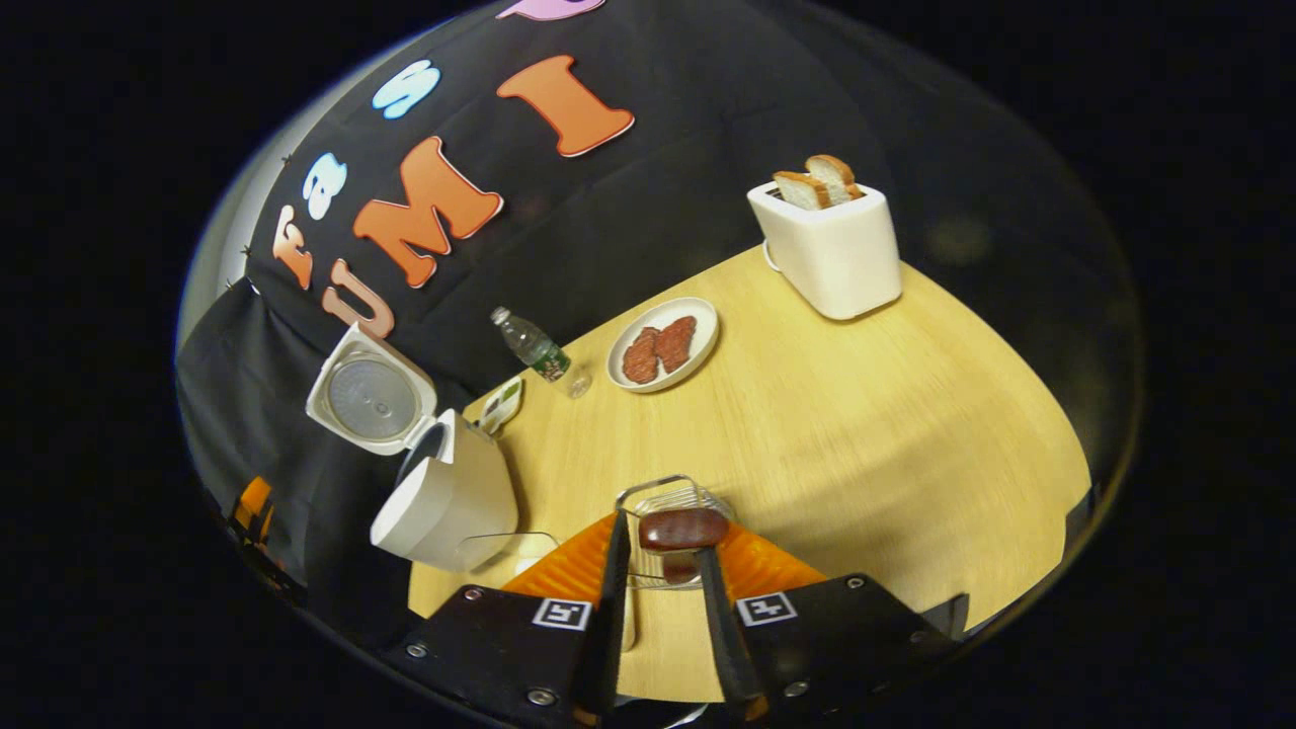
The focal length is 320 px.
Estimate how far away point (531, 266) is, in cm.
68.2
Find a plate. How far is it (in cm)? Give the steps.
Position in the image: (681, 307)
Endpoints: (612, 380), (715, 311)
Size in pixels = √((715 - 612)² + (380 - 311)²) = 124 px
Real size ≈ 21.2 cm
Distance from the camera = focal length × real size / size in pixels = 320 × 21.2 / 124 = 54.7 cm
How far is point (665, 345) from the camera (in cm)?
52.4
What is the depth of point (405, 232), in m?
0.549
